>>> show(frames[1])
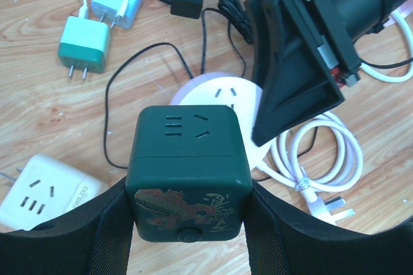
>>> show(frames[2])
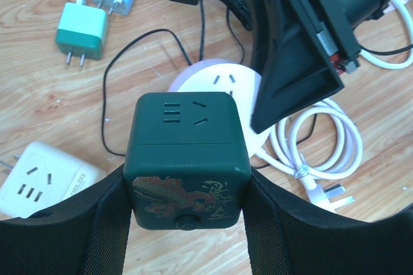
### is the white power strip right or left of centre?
left

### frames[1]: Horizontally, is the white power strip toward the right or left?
left

